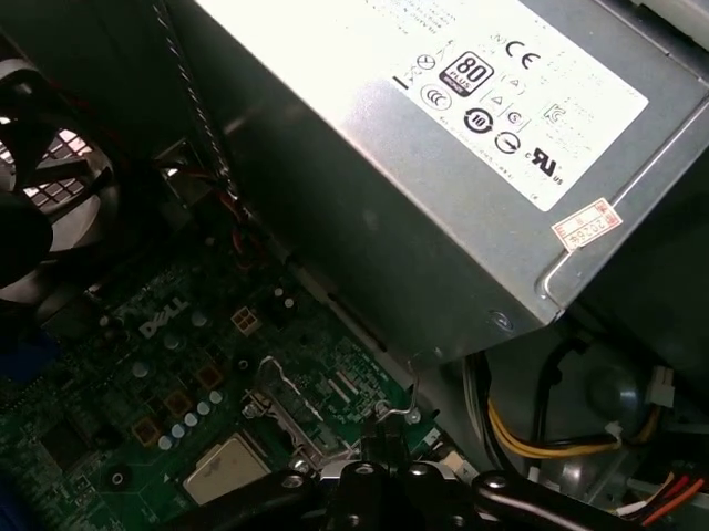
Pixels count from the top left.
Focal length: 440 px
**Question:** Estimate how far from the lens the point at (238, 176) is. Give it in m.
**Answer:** 0.21

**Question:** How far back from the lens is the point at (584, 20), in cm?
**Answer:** 11

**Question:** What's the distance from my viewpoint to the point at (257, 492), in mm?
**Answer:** 97

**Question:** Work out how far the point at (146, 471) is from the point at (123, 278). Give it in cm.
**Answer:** 10

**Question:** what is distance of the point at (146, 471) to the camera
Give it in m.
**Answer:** 0.20

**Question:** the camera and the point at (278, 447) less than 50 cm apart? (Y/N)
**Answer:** Y

